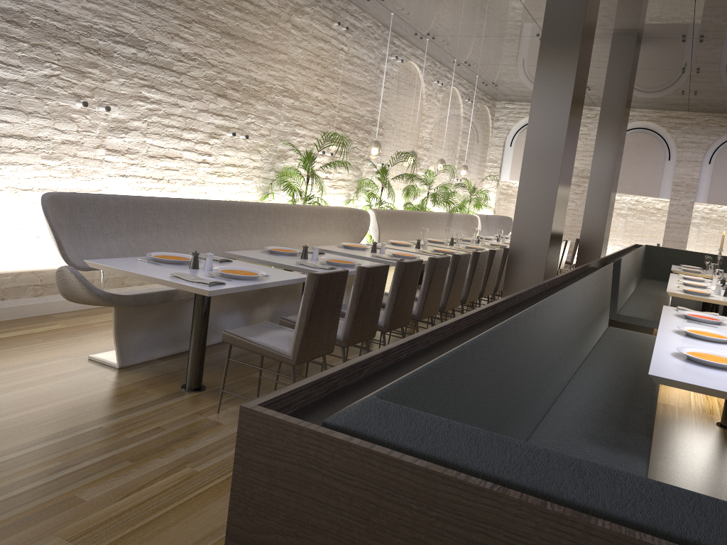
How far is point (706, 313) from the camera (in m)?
4.658
